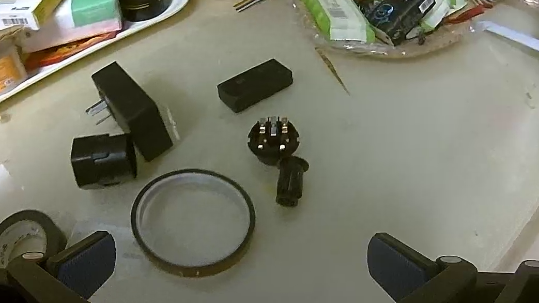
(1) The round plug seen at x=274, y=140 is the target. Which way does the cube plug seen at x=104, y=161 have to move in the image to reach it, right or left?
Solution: right
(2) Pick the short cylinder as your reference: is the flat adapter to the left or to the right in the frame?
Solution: left
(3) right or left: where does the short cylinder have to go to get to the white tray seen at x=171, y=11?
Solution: left
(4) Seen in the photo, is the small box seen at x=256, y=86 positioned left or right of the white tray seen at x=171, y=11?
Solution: right
